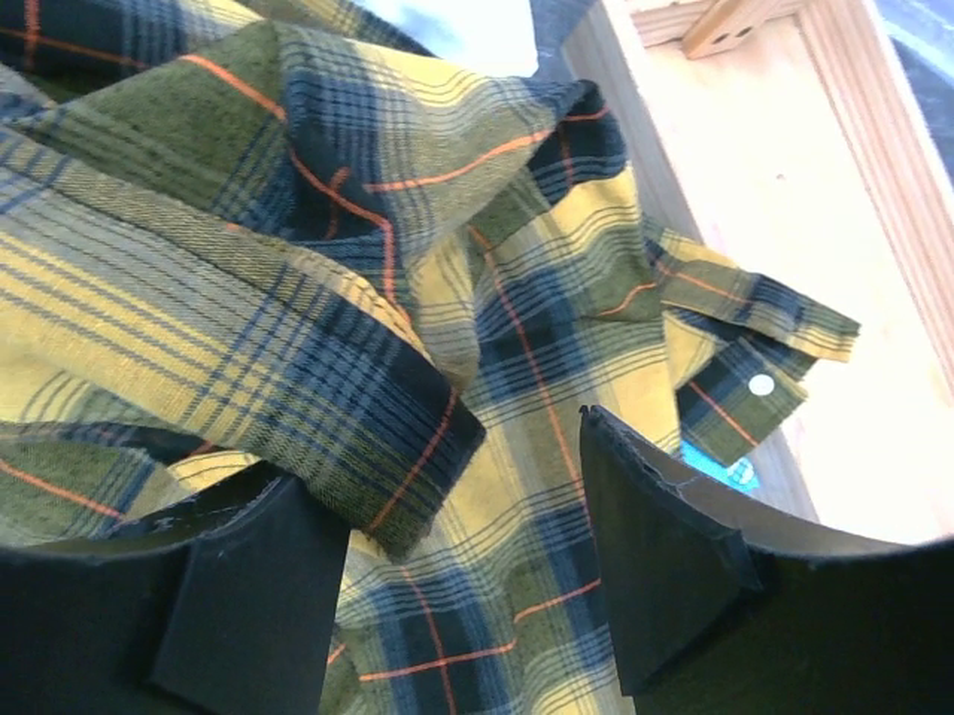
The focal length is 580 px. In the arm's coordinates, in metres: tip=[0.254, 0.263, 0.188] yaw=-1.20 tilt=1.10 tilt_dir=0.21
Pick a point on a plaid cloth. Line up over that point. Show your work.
Plaid cloth: at (373, 209)
Spot straight below the gripper: (371, 449)
Offset right in the image ≈ -0.028 m
Offset up in the image ≈ 0.050 m
Image right, in the arm's axes = (cos(yaw), sin(yaw)) = (cos(-1.20), sin(-1.20)) = (0.362, -0.932)
Image up, in the arm's axes = (-sin(yaw), cos(yaw)) = (0.932, 0.362)
Move = offset right × image right + offset up × image up = -0.028 × (0.362, -0.932) + 0.050 × (0.932, 0.362) = (0.036, 0.044) m
Goal = tip + move = (0.254, 0.263) + (0.036, 0.044) = (0.290, 0.307) m
Length of the move = √(0.036² + 0.044²) = 0.057 m
Lined up before moving (within 0.02 m)? 0.057 ≥ 0.02, so no
